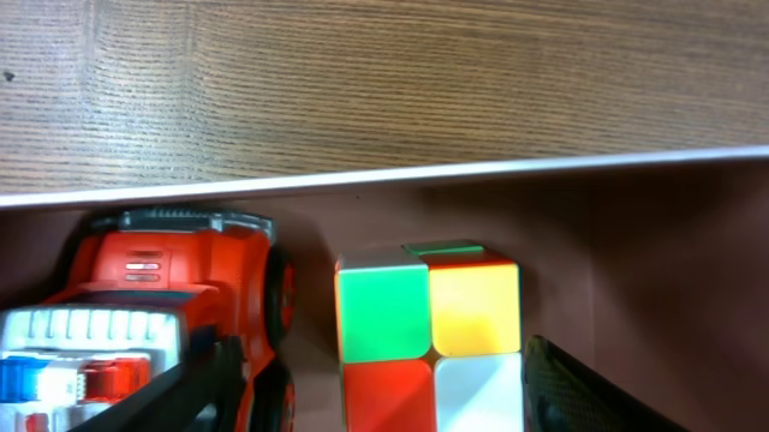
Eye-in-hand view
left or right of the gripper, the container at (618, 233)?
right
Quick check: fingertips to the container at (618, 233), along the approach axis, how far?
0.064 m
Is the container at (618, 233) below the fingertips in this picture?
no
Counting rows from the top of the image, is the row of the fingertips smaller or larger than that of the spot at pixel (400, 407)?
smaller
